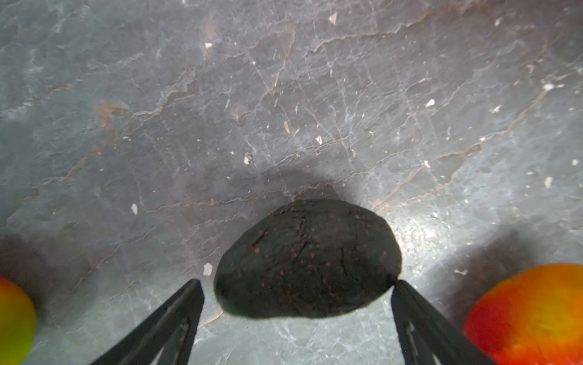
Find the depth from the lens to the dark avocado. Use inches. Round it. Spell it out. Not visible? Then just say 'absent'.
three inches

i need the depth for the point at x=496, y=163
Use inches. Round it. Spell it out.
five inches

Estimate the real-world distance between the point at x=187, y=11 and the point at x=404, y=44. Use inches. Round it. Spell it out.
five inches

